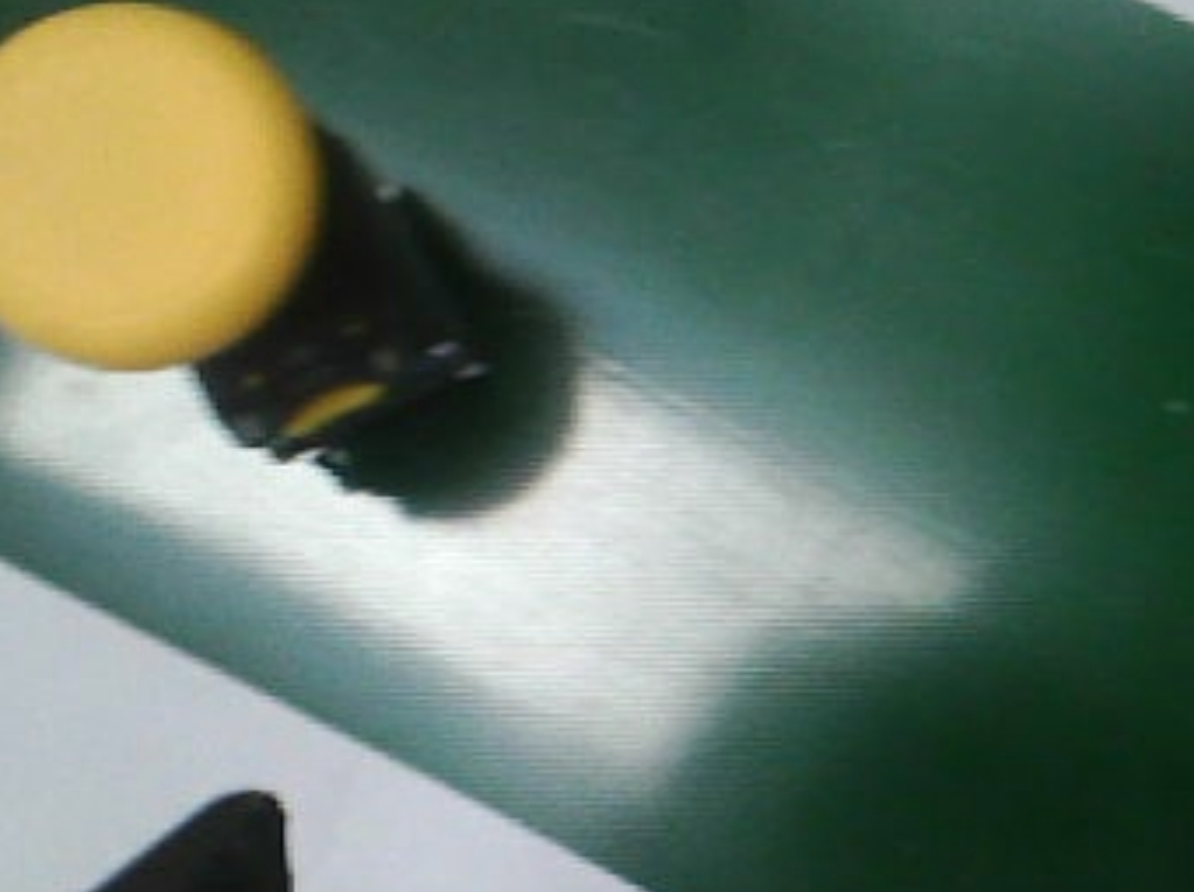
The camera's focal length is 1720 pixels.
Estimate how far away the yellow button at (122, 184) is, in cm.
14.8
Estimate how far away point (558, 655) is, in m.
0.239
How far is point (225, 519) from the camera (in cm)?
24.2
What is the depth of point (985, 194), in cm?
24.7
